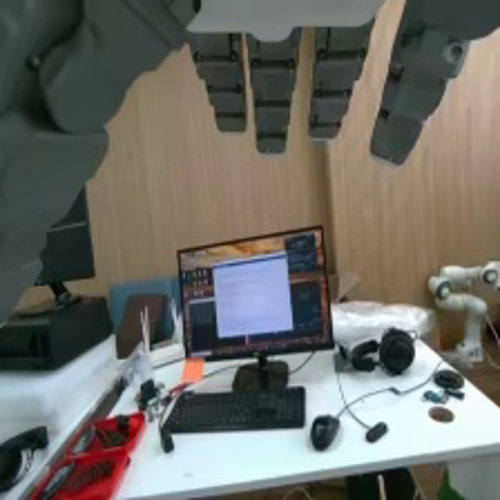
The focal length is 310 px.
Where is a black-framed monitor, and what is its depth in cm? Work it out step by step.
Pixel: (262, 297)
Edges: (184, 317), (328, 303)
Span in pixels = √((328 - 184)² + (317 - 303)²) = 145 px
Physical span ≈ 50.8 cm
Depth = focal length × physical span / span in pixels = 310 × 50.8 / 145 = 108.6 cm
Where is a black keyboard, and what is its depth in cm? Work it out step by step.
Pixel: (217, 411)
Edges: (170, 414), (304, 407)
Span in pixels = √((304 - 170)² + (414 - 407)²) = 134 px
Physical span ≈ 41.9 cm
Depth = focal length × physical span / span in pixels = 310 × 41.9 / 134 = 96.9 cm
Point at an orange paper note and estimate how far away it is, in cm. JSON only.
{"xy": [193, 367], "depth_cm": 108.1}
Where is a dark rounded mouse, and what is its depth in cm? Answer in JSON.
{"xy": [324, 429], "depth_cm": 77.3}
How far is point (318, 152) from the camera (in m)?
2.544
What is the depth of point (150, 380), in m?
1.103
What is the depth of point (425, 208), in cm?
239.4
